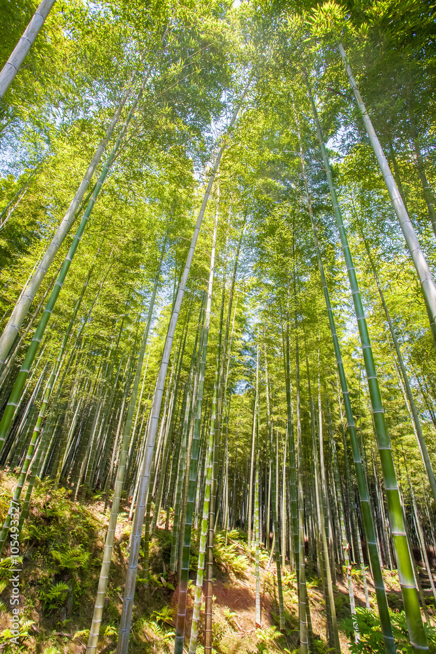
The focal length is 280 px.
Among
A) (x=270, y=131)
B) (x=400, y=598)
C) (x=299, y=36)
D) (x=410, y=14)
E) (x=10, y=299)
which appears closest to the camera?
(x=410, y=14)

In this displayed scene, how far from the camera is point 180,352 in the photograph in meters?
6.13

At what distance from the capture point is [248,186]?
15.3 feet

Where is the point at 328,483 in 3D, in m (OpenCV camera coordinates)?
(4.46, 6.32, 11.38)

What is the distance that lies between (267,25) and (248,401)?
9.93 metres

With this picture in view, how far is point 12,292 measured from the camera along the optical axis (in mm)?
6227

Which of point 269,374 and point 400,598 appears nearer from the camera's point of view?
point 269,374

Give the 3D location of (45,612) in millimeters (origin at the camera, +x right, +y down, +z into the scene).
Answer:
(-2101, 3473, 3428)

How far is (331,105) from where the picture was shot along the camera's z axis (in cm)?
313

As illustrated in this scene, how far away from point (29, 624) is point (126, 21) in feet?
21.8

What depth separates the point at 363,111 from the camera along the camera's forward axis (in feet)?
7.98

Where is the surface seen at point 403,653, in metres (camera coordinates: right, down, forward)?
(1.59, 2.78, 2.41)

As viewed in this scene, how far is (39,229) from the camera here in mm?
6262

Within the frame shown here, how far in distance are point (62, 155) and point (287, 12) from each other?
347cm

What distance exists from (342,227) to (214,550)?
7.41m

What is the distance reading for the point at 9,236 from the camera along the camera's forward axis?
709cm

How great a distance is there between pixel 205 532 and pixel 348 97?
498cm

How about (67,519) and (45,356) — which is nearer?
(67,519)

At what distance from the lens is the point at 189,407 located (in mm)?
5508

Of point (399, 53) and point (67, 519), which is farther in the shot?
point (67, 519)

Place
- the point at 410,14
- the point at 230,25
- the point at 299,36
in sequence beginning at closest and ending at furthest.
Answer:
1. the point at 410,14
2. the point at 299,36
3. the point at 230,25

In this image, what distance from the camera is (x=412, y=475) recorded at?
10758mm

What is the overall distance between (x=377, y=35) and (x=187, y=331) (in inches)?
204
